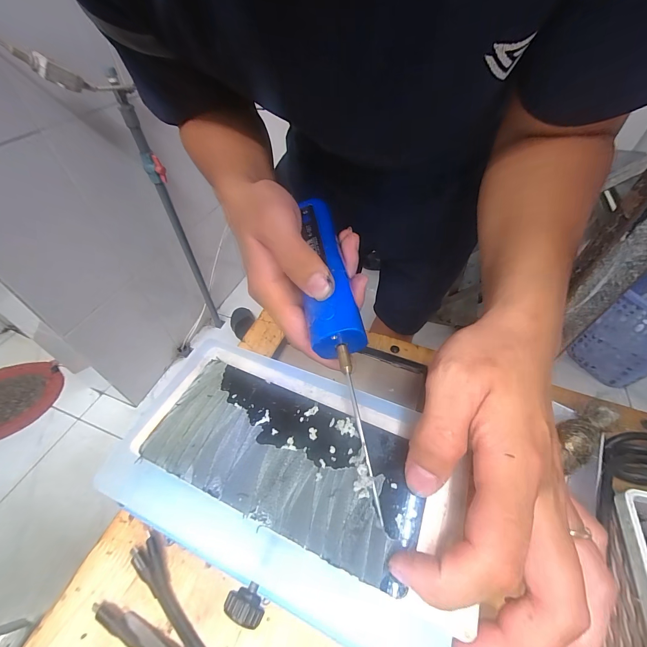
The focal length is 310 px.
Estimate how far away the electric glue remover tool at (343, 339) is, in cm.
20.1
